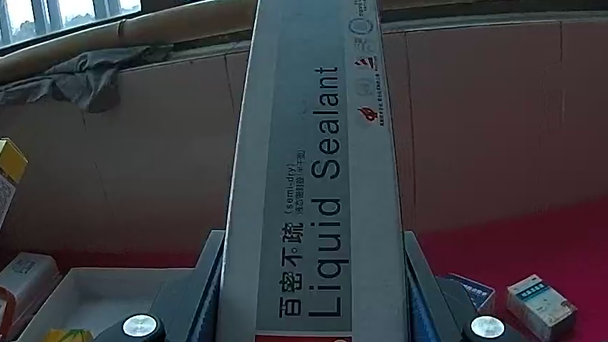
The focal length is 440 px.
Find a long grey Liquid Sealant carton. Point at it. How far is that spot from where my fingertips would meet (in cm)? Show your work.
Where the fingertips would meet: pixel (312, 248), depth ≈ 12.9 cm
Long grey Liquid Sealant carton: pixel (315, 206), depth ≈ 10.6 cm
Ahead = object depth - fingertip depth = 10.6 - 12.9 = -2.3 cm
Right of the fingertips ≈ 0.1 cm
Down from the fingertips ≈ -1.7 cm
Distance = √(ahead² + right² + down²) = √((-2.3)² + 0.1² + (-1.7)²) = 2.9 cm
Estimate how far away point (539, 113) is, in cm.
48.7
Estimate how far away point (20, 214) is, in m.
0.552
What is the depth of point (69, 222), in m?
0.551
